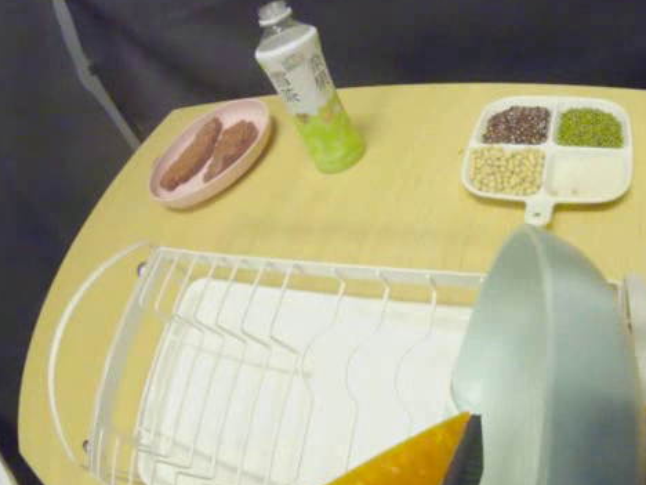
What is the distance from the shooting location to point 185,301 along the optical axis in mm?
475

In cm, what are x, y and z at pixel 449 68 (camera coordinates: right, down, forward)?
(16.0, -29.1, 58.9)

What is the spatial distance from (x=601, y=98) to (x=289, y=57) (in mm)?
382

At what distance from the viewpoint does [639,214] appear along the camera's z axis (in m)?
0.316

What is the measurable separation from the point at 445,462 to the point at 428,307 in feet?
0.784

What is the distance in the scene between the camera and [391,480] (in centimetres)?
10.4

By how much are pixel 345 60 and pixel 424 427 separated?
23.54 inches

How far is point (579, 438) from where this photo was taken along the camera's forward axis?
3.04 inches

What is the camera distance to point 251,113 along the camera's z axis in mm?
684

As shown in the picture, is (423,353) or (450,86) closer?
(423,353)

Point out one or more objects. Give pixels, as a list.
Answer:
- grey plate (554, 429)

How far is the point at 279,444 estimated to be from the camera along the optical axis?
0.324 meters

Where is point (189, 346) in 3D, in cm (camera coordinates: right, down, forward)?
(-15.0, 11.2, 43.3)

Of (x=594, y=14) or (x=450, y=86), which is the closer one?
(x=594, y=14)

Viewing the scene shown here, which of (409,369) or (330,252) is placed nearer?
(409,369)

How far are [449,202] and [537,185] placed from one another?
88 mm

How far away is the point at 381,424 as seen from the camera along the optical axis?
29.7 centimetres

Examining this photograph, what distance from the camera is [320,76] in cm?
41.3
